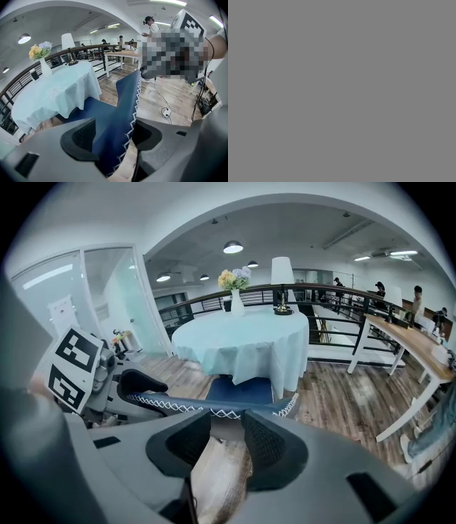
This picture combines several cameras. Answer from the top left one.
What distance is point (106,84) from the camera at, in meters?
Somewhere near 1.549 m.
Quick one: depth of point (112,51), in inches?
About 57.1 in from the camera.
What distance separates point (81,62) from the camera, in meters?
Roughly 0.624 m.
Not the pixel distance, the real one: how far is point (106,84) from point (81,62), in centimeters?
That's roughly 96.7 cm.
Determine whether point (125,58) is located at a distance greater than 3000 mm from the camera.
Yes.
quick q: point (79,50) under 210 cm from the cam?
Yes.
